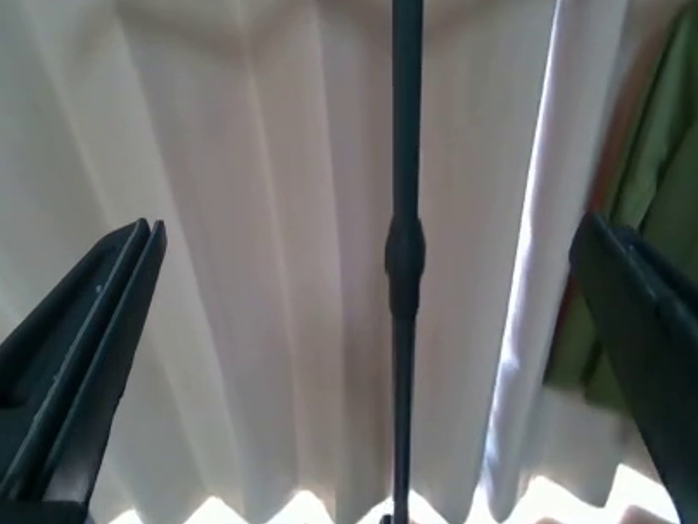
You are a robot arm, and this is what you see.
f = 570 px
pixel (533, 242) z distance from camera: 67 cm
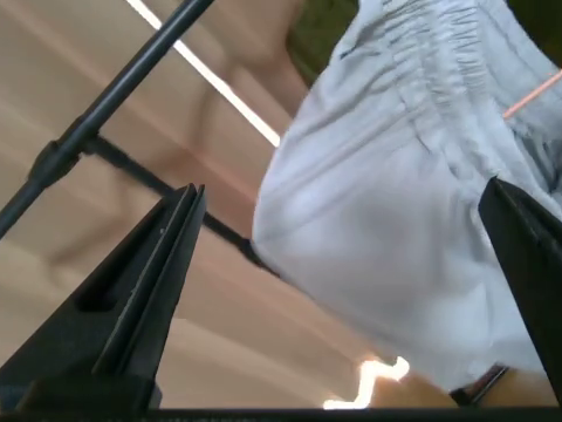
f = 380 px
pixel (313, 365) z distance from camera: 107 cm
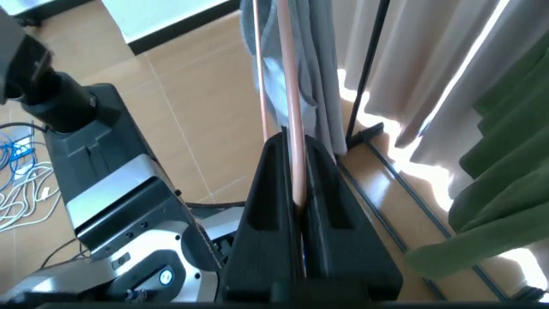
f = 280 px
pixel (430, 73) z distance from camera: 80 cm
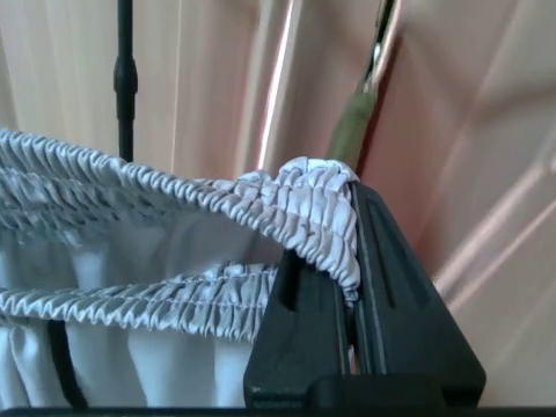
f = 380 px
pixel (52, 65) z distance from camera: 79 cm
